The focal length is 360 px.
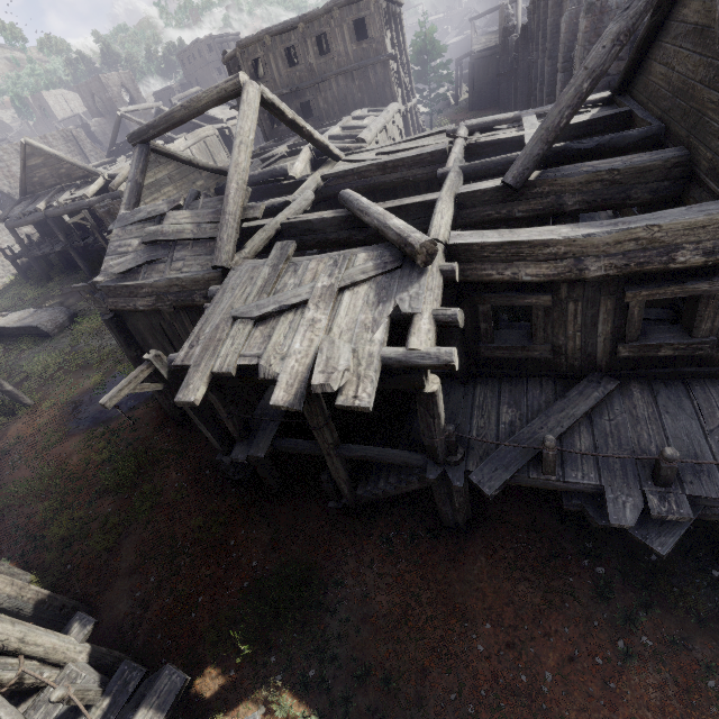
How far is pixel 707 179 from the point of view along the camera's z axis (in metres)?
5.90

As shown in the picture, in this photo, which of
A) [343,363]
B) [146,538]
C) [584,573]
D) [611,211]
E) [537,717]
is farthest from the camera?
[611,211]

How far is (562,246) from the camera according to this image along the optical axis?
575cm

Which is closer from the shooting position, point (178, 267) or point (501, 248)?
point (501, 248)

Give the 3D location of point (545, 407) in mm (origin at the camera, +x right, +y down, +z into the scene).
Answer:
(3596, 923, 6953)

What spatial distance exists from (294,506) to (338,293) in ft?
20.4

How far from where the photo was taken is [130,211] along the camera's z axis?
33.7ft

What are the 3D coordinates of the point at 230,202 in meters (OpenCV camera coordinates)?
(-3.01, -3.67, 8.41)

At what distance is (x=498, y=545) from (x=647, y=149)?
9.44 meters

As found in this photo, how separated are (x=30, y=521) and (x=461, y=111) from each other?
170 feet

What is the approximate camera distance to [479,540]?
25.8 feet

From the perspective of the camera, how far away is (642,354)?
644cm

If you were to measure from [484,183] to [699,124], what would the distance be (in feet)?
11.7

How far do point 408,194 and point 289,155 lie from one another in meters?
5.15

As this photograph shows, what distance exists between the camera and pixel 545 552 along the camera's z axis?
24.3 ft

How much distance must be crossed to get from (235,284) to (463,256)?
4639mm

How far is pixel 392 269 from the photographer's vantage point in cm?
625

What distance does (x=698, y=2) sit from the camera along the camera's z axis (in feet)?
20.8

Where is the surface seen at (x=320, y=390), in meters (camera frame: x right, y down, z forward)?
(-0.50, 0.40, 4.63)

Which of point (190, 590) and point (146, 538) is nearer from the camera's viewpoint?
point (190, 590)

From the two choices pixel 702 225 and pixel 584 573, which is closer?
pixel 702 225

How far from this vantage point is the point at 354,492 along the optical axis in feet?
27.8

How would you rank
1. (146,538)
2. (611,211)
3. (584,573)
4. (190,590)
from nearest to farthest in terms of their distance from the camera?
(584,573)
(190,590)
(146,538)
(611,211)
